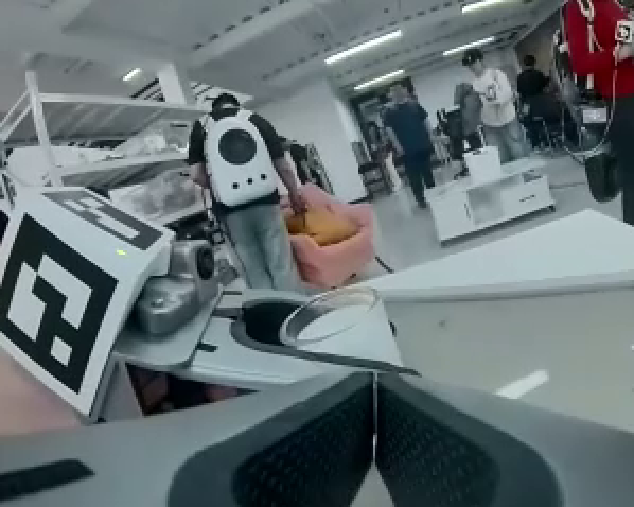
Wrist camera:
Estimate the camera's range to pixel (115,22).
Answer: Approximately 95.9 inches.
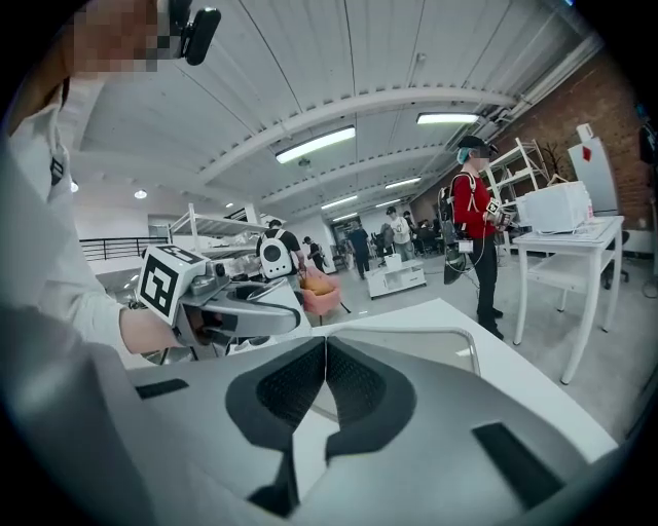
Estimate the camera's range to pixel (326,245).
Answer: Approximately 198.0 inches.
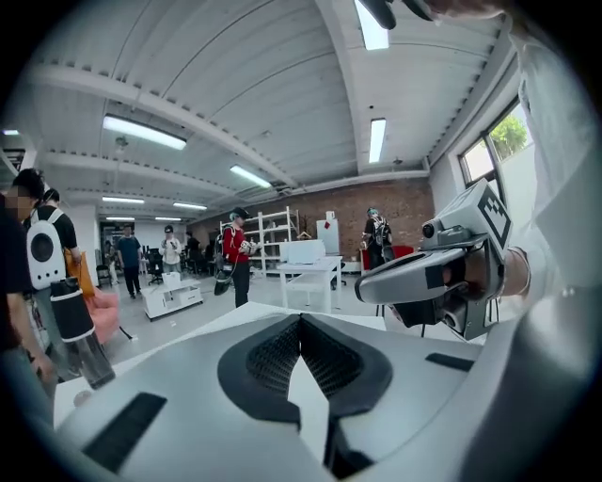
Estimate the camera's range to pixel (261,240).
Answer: Approximately 167.5 inches.
